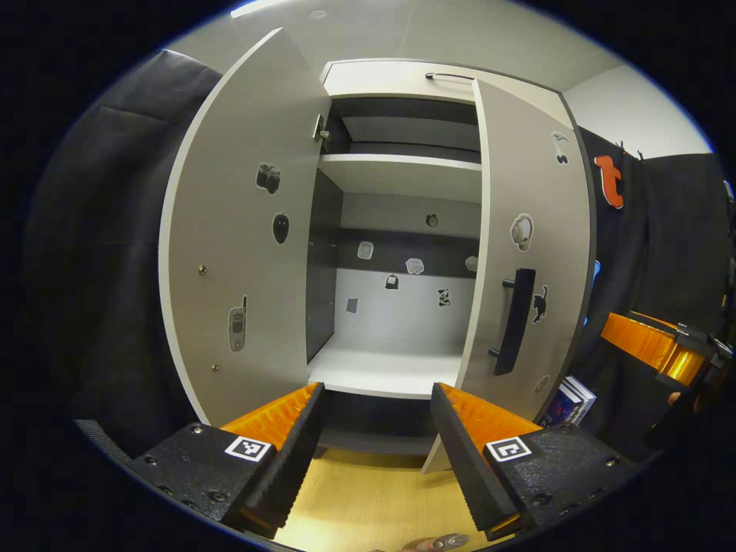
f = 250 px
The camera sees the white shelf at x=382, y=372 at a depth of 0.445 m.
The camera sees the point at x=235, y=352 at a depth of 0.189 m.
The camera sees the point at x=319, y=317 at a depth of 0.515 m.
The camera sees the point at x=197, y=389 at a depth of 0.132 m.
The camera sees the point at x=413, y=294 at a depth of 0.614 m.
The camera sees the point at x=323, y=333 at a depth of 0.558 m.
